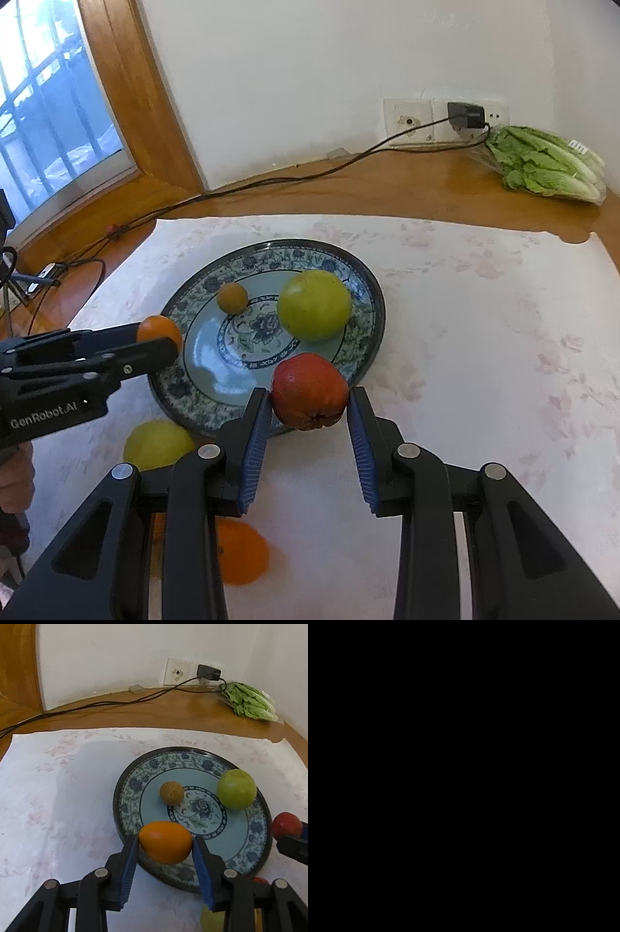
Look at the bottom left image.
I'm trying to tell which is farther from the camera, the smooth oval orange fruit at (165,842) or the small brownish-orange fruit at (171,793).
The small brownish-orange fruit
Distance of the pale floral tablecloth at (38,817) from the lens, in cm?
14.4 cm
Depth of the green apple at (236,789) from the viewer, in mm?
164 mm
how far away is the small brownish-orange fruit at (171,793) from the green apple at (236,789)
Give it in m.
0.066 m
